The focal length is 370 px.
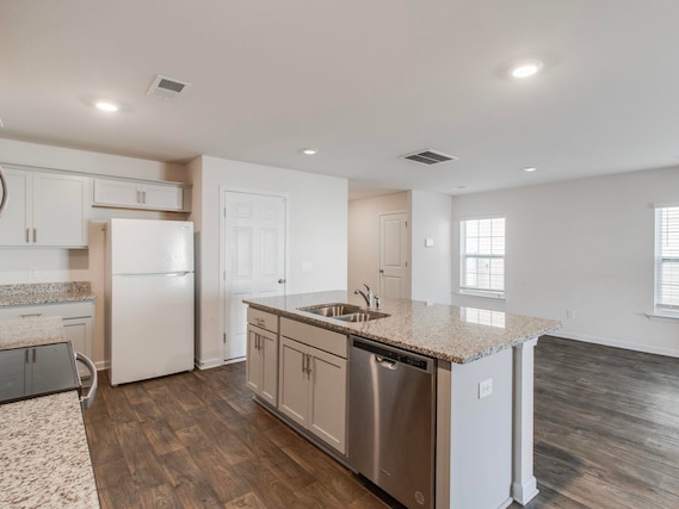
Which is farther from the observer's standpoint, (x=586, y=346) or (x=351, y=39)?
(x=586, y=346)

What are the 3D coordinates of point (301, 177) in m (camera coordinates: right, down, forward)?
(-0.51, -1.05, 5.02)

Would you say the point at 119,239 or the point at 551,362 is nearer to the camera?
the point at 119,239

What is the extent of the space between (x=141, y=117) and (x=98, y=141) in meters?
1.02

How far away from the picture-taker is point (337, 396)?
7.55 ft

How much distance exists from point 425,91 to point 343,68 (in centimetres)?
62

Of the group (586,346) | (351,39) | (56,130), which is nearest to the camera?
(351,39)

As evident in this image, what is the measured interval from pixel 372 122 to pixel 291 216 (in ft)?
7.00

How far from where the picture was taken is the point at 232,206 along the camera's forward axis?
438 cm

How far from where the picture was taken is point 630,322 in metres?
4.91

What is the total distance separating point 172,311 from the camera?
395 cm

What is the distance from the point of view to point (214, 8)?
5.48ft

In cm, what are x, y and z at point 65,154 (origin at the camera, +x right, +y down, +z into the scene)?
(-288, -105, 394)

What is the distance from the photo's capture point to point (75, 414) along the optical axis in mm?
1044

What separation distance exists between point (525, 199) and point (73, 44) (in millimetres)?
6016

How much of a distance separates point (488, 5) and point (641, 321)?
507cm

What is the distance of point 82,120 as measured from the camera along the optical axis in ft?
10.2

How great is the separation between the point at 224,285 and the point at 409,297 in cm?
330

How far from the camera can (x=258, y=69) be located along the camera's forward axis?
87.5 inches

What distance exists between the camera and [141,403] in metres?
3.27

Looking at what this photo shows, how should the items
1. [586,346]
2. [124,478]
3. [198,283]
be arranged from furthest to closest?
[586,346], [198,283], [124,478]

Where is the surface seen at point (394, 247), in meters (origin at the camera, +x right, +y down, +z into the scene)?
(1.01, -0.13, 6.73)

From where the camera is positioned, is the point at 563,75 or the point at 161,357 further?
the point at 161,357
